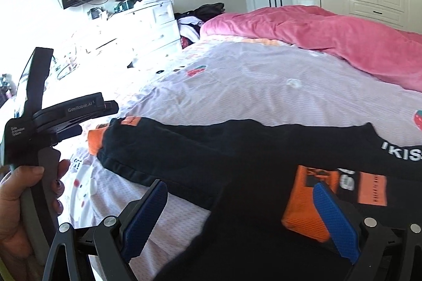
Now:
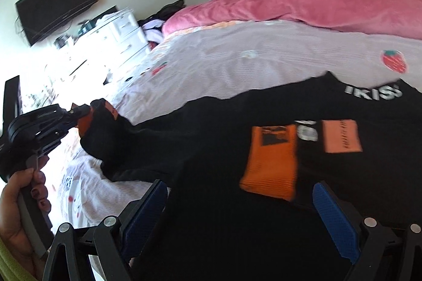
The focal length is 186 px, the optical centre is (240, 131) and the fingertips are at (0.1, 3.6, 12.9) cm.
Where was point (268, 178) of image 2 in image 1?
[307, 219]
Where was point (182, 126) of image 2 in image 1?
[221, 145]
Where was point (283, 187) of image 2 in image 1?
[319, 230]
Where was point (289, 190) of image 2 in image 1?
[324, 234]
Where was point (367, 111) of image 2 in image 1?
[397, 169]
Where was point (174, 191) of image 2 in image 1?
[213, 215]
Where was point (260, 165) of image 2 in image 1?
[301, 205]
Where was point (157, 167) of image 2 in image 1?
[192, 183]
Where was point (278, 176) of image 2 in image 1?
[318, 219]
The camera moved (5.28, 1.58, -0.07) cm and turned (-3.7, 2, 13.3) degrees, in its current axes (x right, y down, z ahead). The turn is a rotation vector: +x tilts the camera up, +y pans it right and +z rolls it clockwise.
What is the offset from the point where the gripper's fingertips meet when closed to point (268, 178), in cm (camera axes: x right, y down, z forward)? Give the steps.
Match in image 1: (307, 219)
Lens distortion: too large to triangulate
Depth ≈ 16.9 cm
Right of the camera = (x - centre x) * depth / focal length = (268 - 240) * 16.9 / 186 = 2.5 cm
Down from the camera = (y - centre y) * depth / focal length = (178 - 131) * 16.9 / 186 = 4.3 cm
Offset = (right, down, depth) - fingertips = (2.5, 4.3, 16.9) - (0.1, 3.6, 12.9) = (2.4, 0.7, 4.0) cm
Between the fingers? no
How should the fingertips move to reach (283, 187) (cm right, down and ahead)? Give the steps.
Match in image 1: (319, 230)
Lens distortion: too large to triangulate
Depth ≈ 15.8 cm
Right of the camera ≈ 3.8 cm
Down from the camera ≈ 5.0 cm
Offset = (right, down, depth) - fingertips = (3.8, 5.0, 15.8) - (0.1, 3.6, 12.9) = (3.7, 1.4, 2.9) cm
Between the fingers? no
